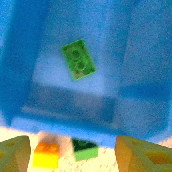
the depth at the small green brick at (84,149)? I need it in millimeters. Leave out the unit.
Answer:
193
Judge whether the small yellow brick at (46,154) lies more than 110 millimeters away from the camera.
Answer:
yes
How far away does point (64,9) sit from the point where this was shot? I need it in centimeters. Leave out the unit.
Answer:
22.8
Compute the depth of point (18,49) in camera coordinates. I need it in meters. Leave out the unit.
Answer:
0.141
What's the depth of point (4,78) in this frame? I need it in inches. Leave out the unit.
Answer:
4.9
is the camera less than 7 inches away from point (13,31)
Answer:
yes
